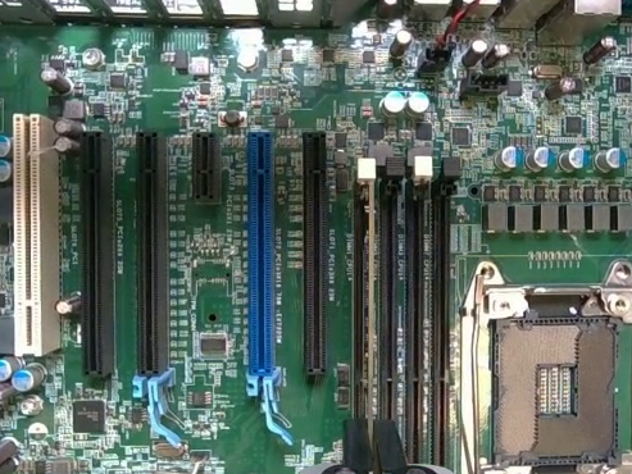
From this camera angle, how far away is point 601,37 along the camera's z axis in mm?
200

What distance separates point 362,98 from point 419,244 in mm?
62

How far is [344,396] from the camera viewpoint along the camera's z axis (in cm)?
19.8

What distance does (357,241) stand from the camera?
0.198 m

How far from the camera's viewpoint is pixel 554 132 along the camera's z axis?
0.201 metres

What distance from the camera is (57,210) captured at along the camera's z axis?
19.3cm

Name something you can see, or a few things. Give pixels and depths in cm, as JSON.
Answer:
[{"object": "open processor socket", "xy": [557, 373], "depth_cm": 19.8}]

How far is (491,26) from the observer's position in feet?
0.656

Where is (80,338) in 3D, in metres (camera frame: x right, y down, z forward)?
(-0.091, 0.039, 0.196)

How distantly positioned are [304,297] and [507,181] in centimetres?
9.3

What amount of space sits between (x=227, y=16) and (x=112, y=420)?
0.162 m

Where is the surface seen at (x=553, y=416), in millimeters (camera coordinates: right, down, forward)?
(95, 72, 197)

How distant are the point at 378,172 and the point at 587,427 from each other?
0.437ft

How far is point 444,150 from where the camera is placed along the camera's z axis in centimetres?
20.0

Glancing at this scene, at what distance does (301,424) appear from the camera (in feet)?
0.648
